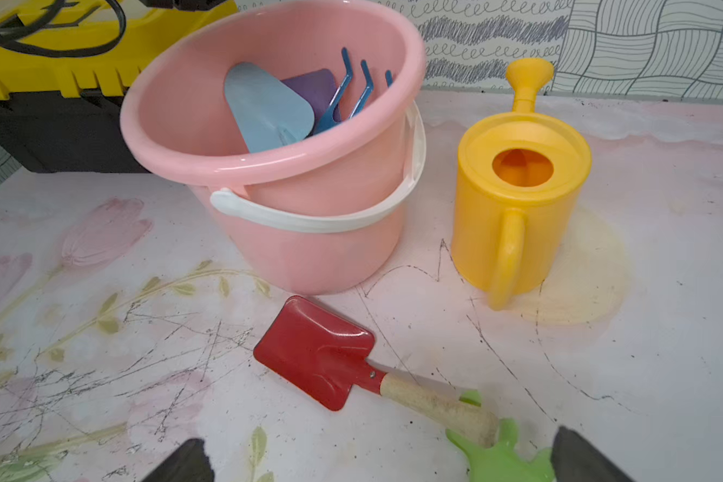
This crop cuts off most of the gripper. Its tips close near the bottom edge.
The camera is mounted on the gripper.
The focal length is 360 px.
On which side, left or right, of the fingers is the yellow watering can near <524, 157>?
Right
Tell me whether the jaws would still fall short of the yellow watering can near <524, 157> once pushed 20 inches along their axis. (Y/N)
N
Do the fingers need to come up or go down in the wrist cam's view to aim at the yellow watering can near <524, 157>?
Up
